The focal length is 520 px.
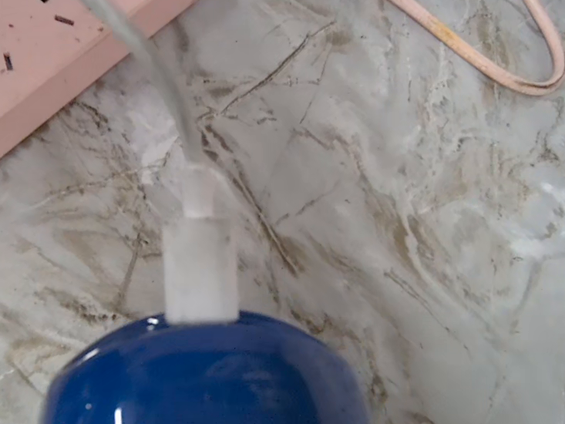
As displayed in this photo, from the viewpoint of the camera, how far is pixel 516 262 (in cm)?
29.2

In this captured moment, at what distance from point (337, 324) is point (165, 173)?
10.1 centimetres

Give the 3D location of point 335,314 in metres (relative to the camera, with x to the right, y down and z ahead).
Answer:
(0.023, 0.044, 0.240)

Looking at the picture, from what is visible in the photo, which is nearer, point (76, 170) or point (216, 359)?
point (216, 359)

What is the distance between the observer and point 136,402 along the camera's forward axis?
0.07 meters

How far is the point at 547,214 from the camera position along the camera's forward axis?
312mm

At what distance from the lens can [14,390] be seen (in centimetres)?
17.7

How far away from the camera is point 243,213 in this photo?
23.9 centimetres

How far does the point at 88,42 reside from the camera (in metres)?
0.20

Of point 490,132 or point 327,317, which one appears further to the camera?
point 490,132

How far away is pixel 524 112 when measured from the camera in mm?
332

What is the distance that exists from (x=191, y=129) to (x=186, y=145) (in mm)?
24

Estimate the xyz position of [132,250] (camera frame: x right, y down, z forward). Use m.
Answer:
(-0.064, 0.016, 0.212)

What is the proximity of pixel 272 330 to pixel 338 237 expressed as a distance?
0.582 feet

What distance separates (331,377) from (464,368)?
0.20 meters

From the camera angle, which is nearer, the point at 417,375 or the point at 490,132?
the point at 417,375

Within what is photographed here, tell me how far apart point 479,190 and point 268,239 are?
0.418 ft

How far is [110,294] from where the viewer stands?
0.664ft

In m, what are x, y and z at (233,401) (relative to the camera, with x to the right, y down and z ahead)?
(-0.007, 0.025, 0.070)

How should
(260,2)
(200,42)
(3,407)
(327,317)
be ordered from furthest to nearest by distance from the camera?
(260,2) > (200,42) > (327,317) > (3,407)

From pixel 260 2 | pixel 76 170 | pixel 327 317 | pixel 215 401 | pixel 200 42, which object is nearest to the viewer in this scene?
pixel 215 401

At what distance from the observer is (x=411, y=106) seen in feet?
0.98

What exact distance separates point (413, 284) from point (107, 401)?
0.695 feet
